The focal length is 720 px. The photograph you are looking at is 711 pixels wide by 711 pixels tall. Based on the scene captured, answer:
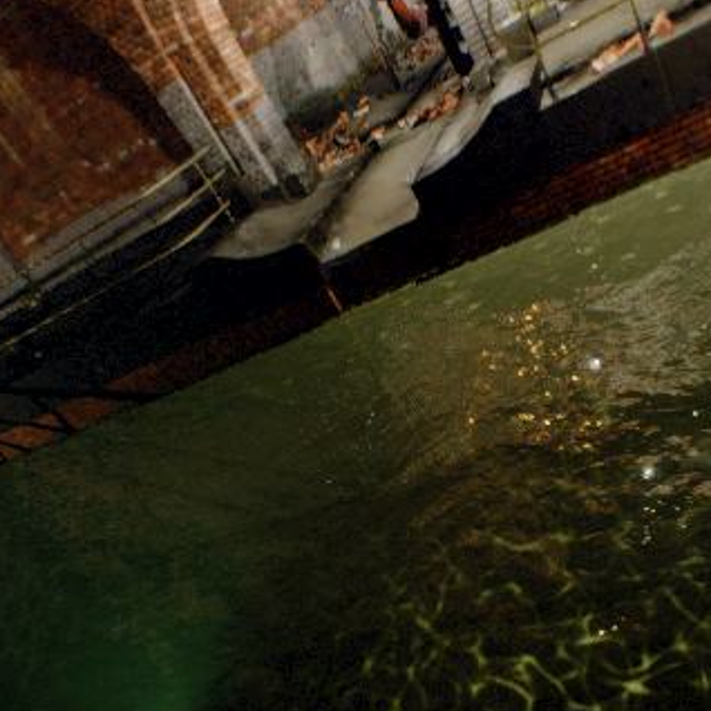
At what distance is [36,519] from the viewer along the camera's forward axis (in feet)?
47.8

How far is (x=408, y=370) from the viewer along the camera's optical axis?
35.1 feet

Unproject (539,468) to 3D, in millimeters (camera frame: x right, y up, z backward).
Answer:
(2765, -1708, -10368)

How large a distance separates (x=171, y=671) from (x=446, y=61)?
1573 cm

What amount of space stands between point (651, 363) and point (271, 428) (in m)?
5.87

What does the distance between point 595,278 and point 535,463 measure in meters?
2.94

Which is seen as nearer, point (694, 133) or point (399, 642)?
point (694, 133)

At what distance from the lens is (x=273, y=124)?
39.4 feet

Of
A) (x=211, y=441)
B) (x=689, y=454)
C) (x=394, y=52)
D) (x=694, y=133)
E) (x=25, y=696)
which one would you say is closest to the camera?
(x=694, y=133)

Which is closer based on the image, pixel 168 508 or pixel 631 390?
pixel 631 390

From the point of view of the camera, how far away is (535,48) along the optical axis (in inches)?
317

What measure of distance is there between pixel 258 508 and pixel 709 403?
7.67 m

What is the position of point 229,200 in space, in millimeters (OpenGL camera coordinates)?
(-1881, 2253, -11739)

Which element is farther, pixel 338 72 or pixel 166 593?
pixel 338 72

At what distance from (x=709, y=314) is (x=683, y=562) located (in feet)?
10.2

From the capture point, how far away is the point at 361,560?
11353 millimetres

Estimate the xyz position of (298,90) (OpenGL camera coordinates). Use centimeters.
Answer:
(-112, 541, -1656)

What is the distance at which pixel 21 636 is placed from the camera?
13862mm

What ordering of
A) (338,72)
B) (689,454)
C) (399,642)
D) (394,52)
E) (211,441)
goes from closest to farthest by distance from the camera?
(689,454) → (399,642) → (211,441) → (338,72) → (394,52)

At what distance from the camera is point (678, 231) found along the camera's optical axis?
851cm

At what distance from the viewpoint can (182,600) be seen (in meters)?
13.3

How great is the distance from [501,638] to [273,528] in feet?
16.8

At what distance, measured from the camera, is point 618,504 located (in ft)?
30.5
